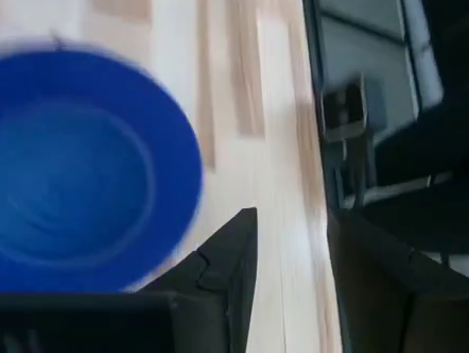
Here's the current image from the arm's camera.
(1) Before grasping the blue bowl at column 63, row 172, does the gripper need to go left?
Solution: yes
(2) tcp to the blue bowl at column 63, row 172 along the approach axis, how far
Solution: The approach depth from the fingertips to the blue bowl at column 63, row 172 is about 3.2in.
